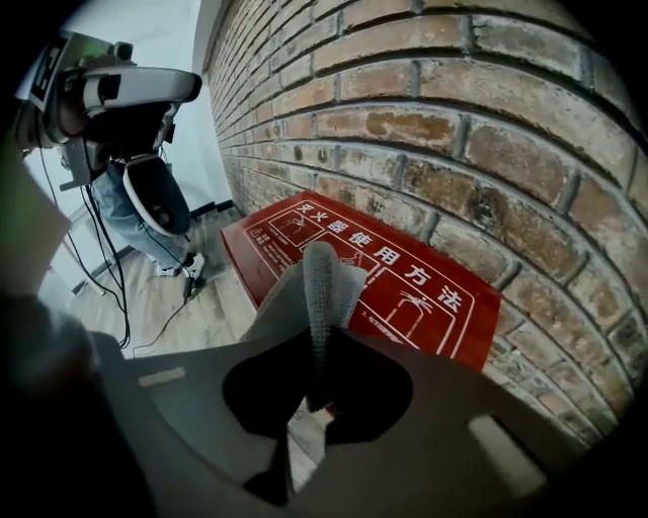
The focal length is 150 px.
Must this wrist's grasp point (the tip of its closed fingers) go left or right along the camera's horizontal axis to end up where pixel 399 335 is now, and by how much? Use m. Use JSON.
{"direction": "right", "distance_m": 0.065}

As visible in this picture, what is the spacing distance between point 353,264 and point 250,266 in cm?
11.6

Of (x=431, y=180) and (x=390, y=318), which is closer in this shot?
(x=390, y=318)

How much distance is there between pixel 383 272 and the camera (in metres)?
0.144

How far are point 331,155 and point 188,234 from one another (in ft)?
5.569

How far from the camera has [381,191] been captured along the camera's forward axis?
0.209 m

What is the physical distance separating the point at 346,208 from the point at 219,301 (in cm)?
83.8

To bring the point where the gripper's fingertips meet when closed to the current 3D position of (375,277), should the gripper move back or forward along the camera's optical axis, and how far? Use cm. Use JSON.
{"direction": "forward", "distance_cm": 3.5}

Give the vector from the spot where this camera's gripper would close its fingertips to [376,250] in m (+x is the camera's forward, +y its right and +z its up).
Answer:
(0.060, 0.067, 0.056)

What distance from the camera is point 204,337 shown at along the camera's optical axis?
0.566m

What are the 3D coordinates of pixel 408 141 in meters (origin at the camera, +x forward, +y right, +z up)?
(0.144, 0.102, 0.134)

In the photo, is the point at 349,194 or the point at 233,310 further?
the point at 233,310

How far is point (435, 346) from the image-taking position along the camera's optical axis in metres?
0.091

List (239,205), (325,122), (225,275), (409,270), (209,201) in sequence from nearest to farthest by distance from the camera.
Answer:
(409,270), (325,122), (225,275), (239,205), (209,201)

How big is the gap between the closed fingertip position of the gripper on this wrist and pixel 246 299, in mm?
764

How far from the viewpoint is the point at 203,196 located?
1.414 metres

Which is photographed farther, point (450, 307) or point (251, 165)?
point (251, 165)

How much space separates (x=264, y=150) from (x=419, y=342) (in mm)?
594

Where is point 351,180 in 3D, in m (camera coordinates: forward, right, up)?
(0.241, 0.048, 0.123)

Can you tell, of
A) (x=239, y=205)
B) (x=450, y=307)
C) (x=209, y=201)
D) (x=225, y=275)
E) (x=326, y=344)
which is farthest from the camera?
(x=209, y=201)

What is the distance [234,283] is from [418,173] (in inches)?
37.35

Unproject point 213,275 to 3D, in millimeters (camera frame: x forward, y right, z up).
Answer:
(851, -703, -144)

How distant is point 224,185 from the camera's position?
144.3 cm

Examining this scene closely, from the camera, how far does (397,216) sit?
0.207 meters

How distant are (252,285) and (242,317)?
66.6cm

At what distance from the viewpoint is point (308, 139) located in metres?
0.268

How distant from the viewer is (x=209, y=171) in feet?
4.202
